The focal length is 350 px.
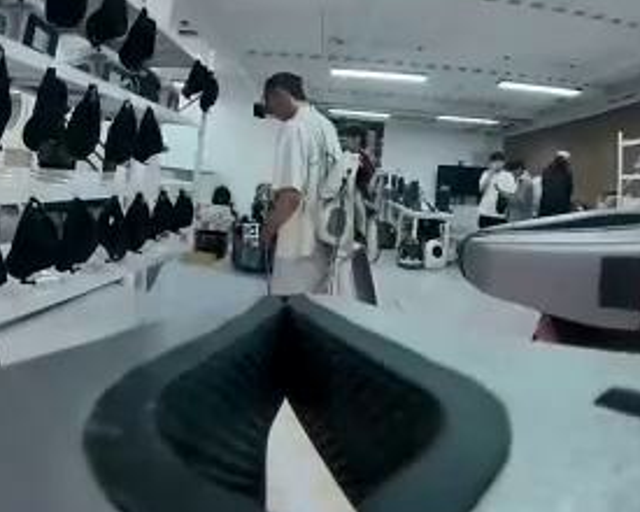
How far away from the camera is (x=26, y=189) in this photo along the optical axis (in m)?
0.884

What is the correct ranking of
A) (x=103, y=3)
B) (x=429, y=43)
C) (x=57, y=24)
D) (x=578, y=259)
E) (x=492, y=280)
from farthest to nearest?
(x=429, y=43) > (x=103, y=3) > (x=57, y=24) > (x=492, y=280) > (x=578, y=259)

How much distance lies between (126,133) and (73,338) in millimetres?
1190

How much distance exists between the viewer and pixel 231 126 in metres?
5.162

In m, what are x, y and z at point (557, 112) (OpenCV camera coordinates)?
(3.948, -2.003, 4.934)

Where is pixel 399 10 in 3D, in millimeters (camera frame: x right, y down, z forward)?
(881, -2373, 2912)

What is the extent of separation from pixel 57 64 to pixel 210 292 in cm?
124.8

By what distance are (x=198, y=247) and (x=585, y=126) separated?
232.59 inches

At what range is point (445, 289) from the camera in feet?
14.192

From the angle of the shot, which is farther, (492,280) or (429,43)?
(429,43)

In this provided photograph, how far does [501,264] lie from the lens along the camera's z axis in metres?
0.136

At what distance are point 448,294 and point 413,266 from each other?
1.144 meters

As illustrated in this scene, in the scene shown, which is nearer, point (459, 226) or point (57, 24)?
point (57, 24)

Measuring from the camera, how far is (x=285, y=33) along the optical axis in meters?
3.693

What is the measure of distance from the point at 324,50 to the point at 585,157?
440.0cm

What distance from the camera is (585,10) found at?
2.480m

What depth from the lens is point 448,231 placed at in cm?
542.5

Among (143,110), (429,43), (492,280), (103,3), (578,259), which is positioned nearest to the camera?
(578,259)

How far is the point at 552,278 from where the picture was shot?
12.1 cm

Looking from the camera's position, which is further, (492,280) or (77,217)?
(77,217)

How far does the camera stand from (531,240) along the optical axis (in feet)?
0.422

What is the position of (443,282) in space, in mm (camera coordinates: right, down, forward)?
(1550, 384, 4600)

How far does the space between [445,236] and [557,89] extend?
104.89 inches
